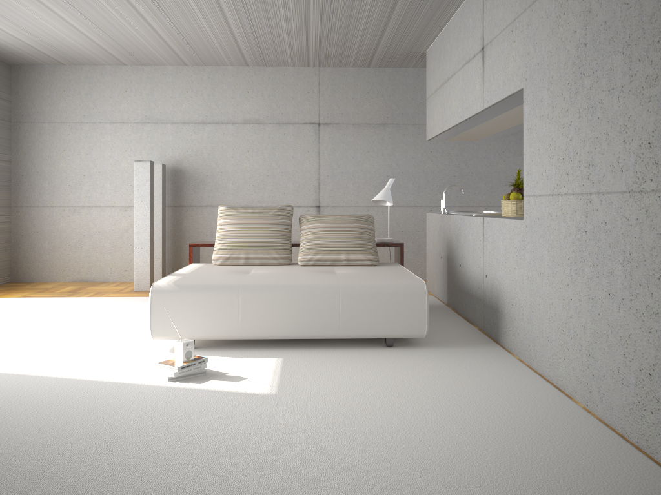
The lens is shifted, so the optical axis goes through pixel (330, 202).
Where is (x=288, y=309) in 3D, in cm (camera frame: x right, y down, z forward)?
(-32, 83, 437)

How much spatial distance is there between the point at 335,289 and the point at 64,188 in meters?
5.54

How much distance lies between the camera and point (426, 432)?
2.81m

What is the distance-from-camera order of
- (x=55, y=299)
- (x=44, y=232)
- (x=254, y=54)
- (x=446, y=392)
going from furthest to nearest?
(x=44, y=232), (x=254, y=54), (x=55, y=299), (x=446, y=392)

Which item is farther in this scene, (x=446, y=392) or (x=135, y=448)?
(x=446, y=392)

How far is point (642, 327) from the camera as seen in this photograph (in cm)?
261

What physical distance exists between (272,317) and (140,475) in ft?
6.72

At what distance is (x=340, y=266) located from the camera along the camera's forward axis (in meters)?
5.56

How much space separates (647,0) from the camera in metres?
2.58

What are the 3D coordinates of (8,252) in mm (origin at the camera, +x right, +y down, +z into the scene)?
(-4602, 731, 8161)

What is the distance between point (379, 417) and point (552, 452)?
0.86 meters

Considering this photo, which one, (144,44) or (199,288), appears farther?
(144,44)

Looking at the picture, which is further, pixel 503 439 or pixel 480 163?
pixel 480 163

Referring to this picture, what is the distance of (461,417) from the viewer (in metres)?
3.01

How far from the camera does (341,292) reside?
173 inches

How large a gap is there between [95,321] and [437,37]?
4.94 meters

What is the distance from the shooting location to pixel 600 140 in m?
2.99

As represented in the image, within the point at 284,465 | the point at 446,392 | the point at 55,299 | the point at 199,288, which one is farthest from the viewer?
the point at 55,299

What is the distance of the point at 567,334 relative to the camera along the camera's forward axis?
3.39m

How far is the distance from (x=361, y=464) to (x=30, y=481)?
53.7 inches

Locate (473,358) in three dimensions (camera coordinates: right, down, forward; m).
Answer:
(1.04, 1.14, 4.16)

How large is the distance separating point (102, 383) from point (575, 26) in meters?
3.58

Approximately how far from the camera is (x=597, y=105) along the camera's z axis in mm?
3027
